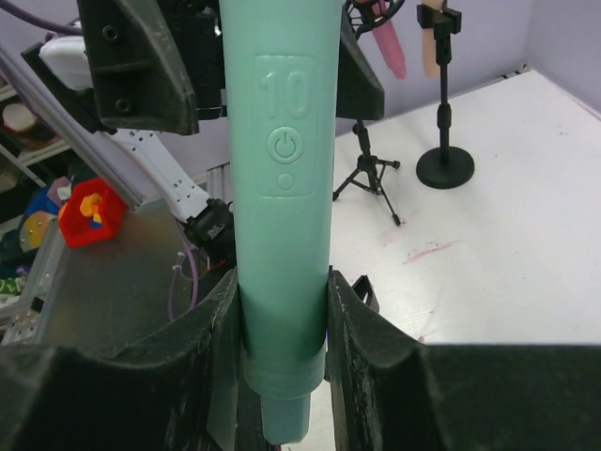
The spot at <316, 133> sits 0.10 m from the camera.
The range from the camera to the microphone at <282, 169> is 0.10 m.
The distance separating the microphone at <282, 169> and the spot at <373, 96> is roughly 0.07 m.
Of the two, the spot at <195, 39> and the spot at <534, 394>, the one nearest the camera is the spot at <534, 394>.
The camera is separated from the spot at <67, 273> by 0.89 m.
